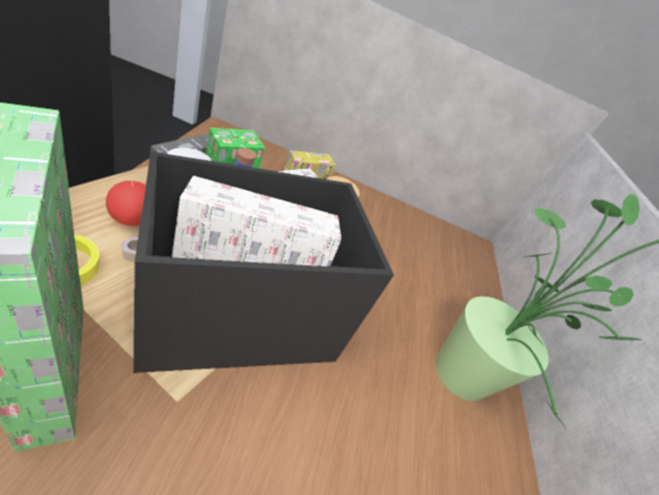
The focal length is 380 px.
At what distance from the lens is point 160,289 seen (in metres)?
0.401

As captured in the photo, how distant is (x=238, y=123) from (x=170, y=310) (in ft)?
2.583

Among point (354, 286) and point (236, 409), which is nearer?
point (354, 286)

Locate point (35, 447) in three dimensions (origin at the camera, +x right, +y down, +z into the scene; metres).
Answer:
(-0.323, 0.219, 0.412)

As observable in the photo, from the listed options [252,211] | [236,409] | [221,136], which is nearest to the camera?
[252,211]

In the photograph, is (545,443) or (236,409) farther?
(545,443)

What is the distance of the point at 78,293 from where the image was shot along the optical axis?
48.4 centimetres

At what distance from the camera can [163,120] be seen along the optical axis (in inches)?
98.83

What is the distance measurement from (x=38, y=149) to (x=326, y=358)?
0.461 meters

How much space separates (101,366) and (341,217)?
0.403 m

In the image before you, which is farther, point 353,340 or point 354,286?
point 353,340

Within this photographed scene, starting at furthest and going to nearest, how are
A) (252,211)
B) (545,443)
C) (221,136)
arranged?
(221,136) → (545,443) → (252,211)

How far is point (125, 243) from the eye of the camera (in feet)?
2.048

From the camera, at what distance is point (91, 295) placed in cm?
56.1

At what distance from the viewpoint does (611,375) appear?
54.9cm

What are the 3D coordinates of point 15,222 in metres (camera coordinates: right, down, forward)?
(-0.208, -0.017, 0.249)

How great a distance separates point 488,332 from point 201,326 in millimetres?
437

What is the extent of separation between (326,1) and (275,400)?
0.845 m

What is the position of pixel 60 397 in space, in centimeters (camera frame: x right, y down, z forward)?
(-25.9, 14.4, 36.1)

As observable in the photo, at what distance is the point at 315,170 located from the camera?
2.494ft

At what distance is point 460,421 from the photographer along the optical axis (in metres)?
0.625

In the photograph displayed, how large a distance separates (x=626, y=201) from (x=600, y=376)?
27.6 centimetres

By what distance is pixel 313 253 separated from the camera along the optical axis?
505mm
